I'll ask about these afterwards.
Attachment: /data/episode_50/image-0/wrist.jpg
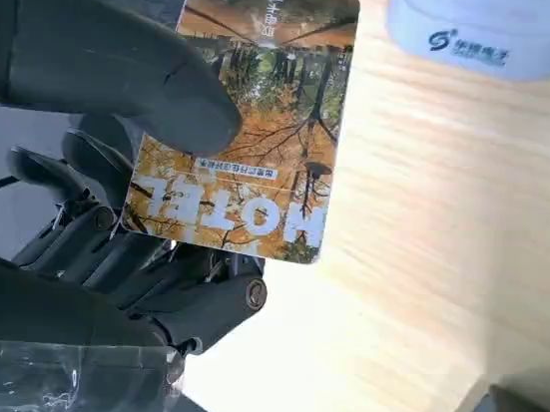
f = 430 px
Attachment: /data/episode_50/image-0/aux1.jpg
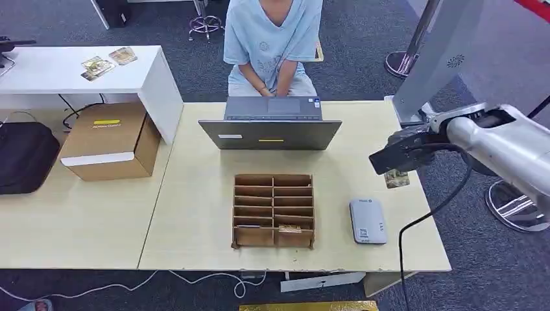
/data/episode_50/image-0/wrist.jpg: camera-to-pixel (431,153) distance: 26.4 centimetres
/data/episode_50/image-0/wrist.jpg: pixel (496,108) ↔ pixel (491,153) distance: 2.5 centimetres
